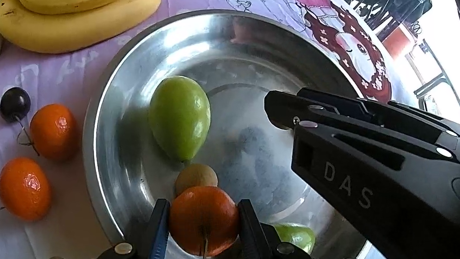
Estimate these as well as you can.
Relative to the camera, the steel bowl sits at a depth of 13 cm.
A grasp on the green fruit requires a jaw opening of about 4 cm.
Depth-wise, of the dark cherry and the orange tangerine, the nearer is the orange tangerine.
The z-distance from the camera to the green fruit is 13 cm.
